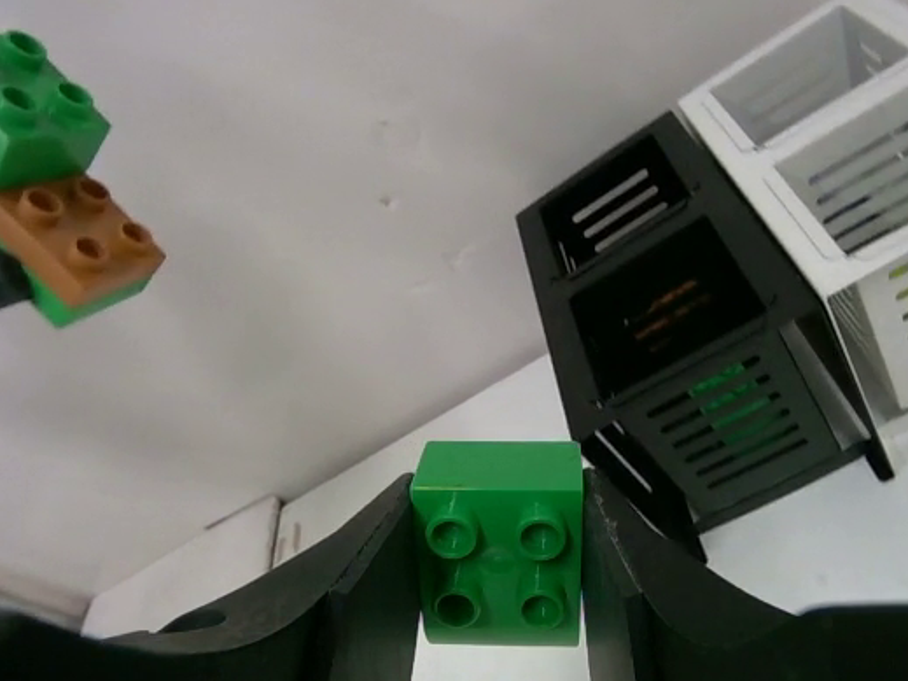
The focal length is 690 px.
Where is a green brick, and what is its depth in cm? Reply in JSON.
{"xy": [37, 128], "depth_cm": 16.9}
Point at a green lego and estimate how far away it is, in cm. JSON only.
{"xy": [499, 505], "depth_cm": 12.5}
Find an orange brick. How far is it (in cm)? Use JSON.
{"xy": [63, 226], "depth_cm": 18.1}
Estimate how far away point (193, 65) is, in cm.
37.7
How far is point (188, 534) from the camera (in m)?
0.67
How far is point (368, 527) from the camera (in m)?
0.11
